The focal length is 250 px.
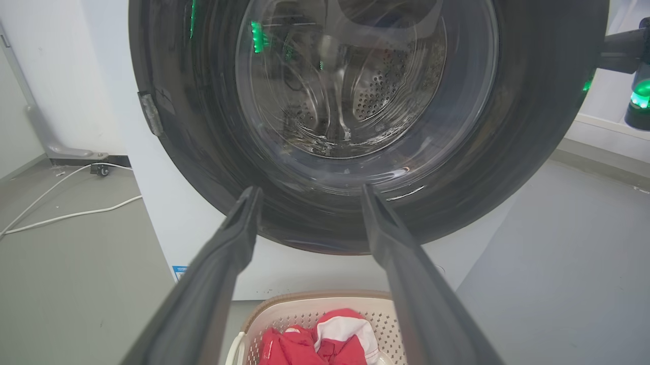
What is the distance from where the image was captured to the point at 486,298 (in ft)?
1.971

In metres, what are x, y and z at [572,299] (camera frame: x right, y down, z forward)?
(0.649, 0.321, 0.607)

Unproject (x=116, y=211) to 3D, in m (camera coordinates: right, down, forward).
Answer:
(-0.644, 0.113, 0.769)

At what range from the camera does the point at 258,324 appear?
389 millimetres

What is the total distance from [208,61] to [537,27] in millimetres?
348

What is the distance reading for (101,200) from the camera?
2.638 feet

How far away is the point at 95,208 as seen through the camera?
774mm

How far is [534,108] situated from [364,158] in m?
0.221

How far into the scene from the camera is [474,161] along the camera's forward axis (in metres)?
0.332

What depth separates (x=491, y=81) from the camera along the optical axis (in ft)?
0.967

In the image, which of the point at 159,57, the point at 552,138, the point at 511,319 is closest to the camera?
the point at 159,57

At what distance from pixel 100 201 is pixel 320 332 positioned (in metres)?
0.836

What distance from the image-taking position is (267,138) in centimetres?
34.5

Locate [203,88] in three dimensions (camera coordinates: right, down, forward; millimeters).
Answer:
(-131, -97, 275)

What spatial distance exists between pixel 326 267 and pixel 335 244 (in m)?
0.123

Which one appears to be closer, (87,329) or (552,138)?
(552,138)

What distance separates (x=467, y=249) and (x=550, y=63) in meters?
0.354

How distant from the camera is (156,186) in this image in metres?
0.355

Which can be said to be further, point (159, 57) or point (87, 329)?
point (87, 329)

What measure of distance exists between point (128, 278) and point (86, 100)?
66.2cm

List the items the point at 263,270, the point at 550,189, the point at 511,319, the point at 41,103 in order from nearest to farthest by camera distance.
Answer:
the point at 263,270 → the point at 511,319 → the point at 41,103 → the point at 550,189

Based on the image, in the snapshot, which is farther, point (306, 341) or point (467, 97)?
point (306, 341)

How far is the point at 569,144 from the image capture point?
1386mm
